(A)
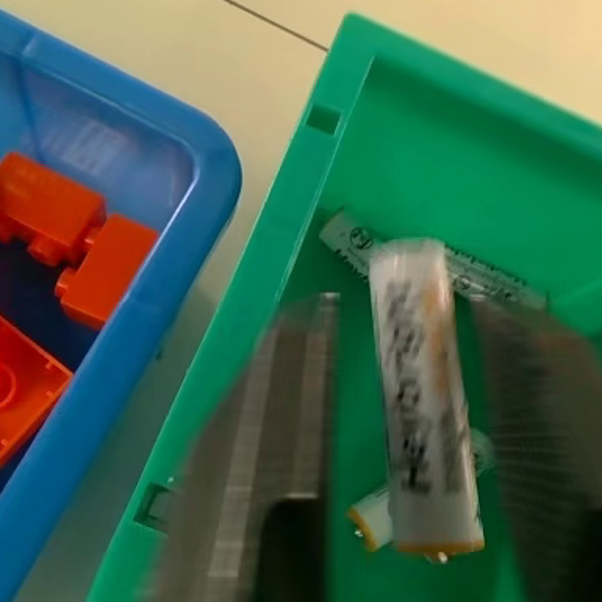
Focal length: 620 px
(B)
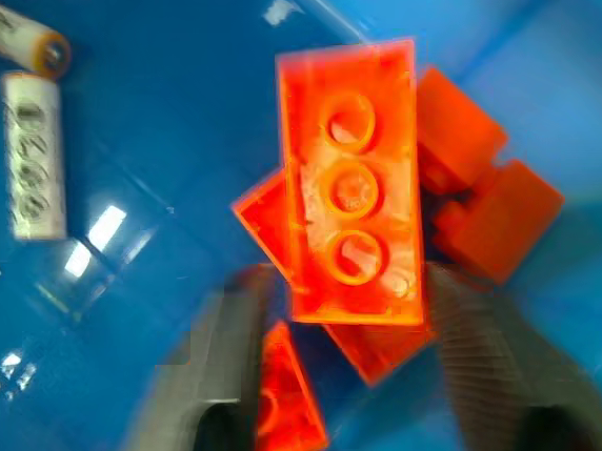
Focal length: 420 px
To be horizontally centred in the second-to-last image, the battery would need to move left.
